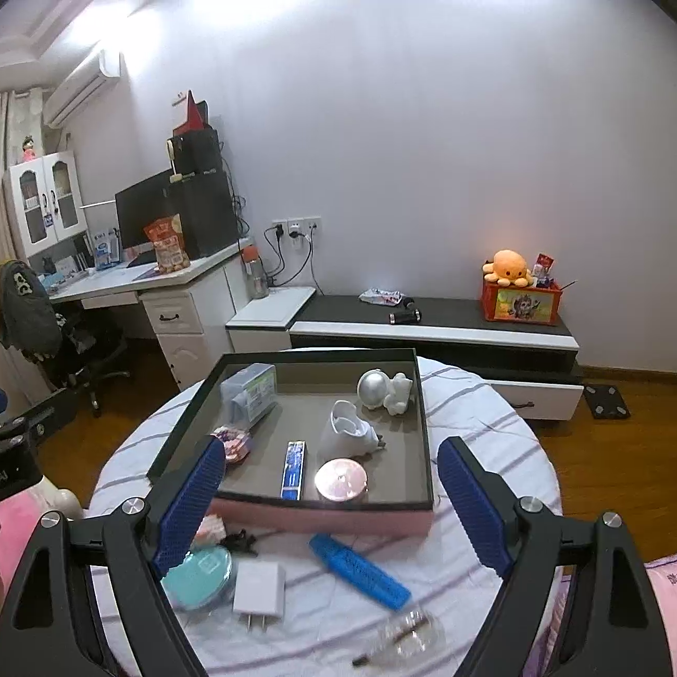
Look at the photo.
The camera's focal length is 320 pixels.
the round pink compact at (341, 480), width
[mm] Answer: 45 millimetres
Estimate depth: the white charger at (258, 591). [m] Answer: 0.209 metres
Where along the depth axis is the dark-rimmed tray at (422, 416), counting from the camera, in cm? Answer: 31.8 centimetres
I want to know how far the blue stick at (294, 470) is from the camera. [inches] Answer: 12.5 inches
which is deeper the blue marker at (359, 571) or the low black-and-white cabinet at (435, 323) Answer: the low black-and-white cabinet
